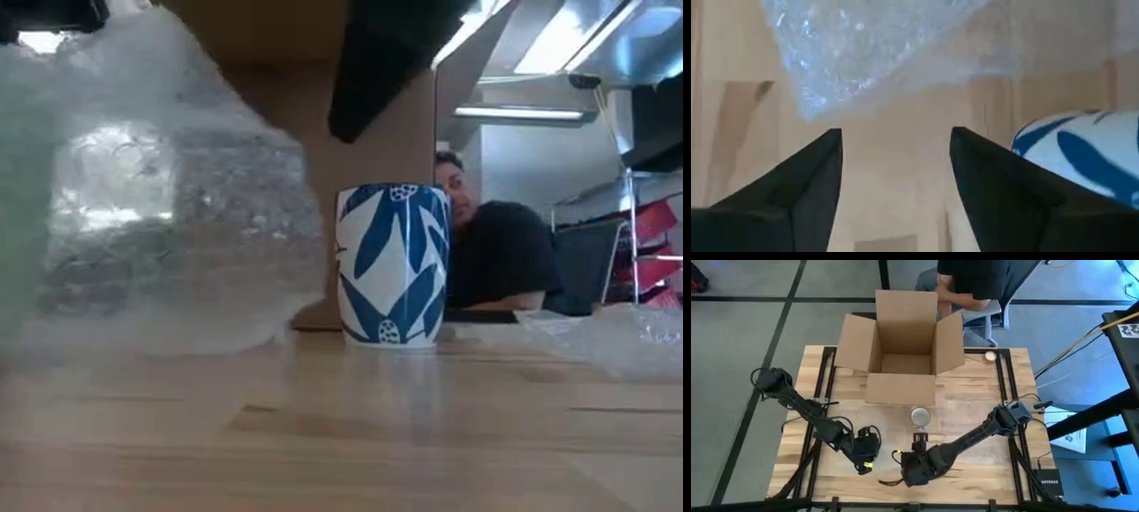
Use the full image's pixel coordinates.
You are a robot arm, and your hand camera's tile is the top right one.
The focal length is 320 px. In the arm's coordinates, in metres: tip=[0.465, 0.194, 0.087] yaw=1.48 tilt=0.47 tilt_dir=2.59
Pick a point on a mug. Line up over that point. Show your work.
Mug: at (1107, 153)
Where the gripper would land: (860, 129)
Error right in the image: about 0.118 m
Error up in the image: about -0.010 m
Image right, in the arm's axes = (cos(yaw), sin(yaw)) = (cos(1.48), sin(1.48)) = (0.091, 0.996)
Image up, in the arm's axes = (-sin(yaw), cos(yaw)) = (-0.996, 0.091)
Move = error right * image right + error up * image up = 0.118 * (0.091, 0.996) + (-0.010) * (-0.996, 0.091) = (0.021, 0.117) m
Target = tip + move = (0.465, 0.194) + (0.021, 0.117) = (0.486, 0.311) m
Length of the move = sqrt(0.021^2 + 0.117^2) = 0.119 m
Lined up to begin with (within 0.02 m)? 0.119 >= 0.02, so no
